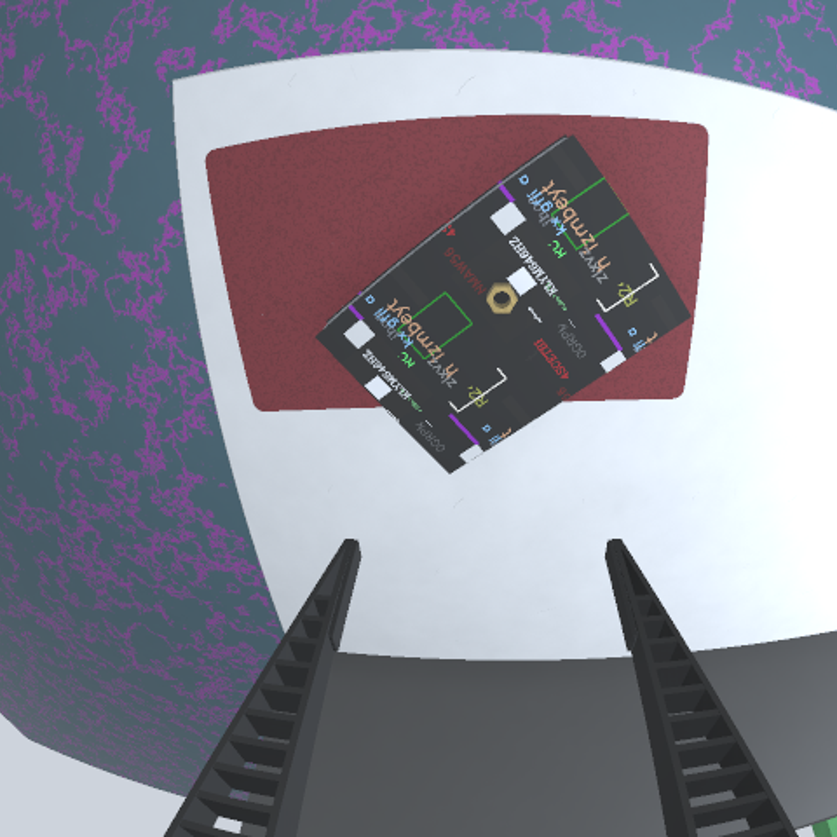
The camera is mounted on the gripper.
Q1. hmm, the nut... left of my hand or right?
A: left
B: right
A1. B

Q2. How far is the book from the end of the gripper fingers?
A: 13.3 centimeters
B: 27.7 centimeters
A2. B

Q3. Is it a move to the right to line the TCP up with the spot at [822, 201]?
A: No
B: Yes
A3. B

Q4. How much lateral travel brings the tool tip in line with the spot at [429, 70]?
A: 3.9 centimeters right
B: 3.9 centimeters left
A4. B

